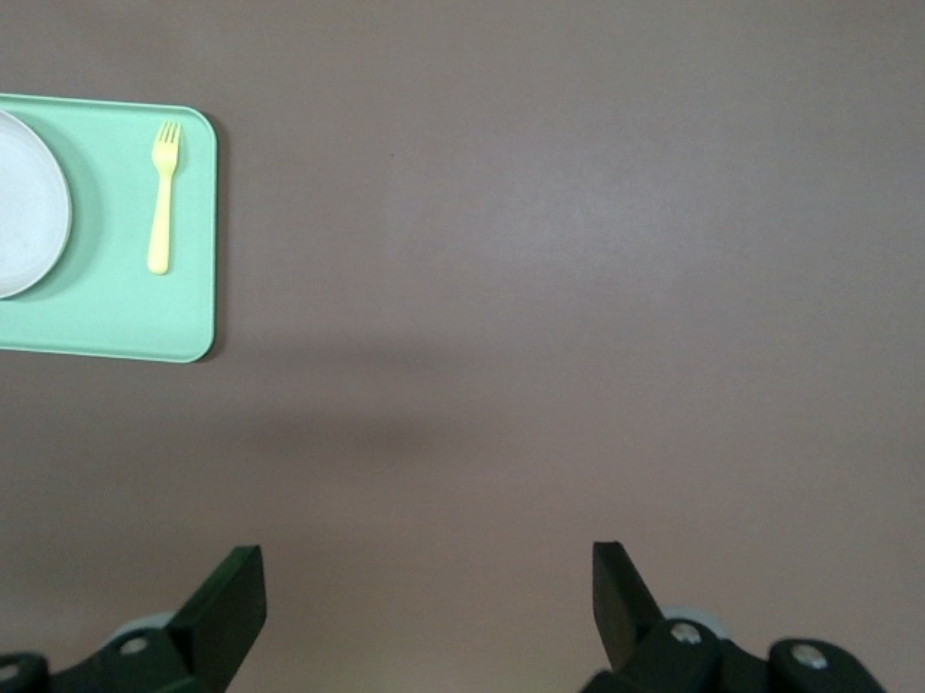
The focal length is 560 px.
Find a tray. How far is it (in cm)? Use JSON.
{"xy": [132, 309], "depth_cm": 60.0}
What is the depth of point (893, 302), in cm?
57.3
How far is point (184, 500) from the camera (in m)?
0.632
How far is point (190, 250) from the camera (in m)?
0.589
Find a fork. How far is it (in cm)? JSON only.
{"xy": [162, 195], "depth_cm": 58.1}
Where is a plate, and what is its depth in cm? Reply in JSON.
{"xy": [25, 204], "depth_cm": 58.1}
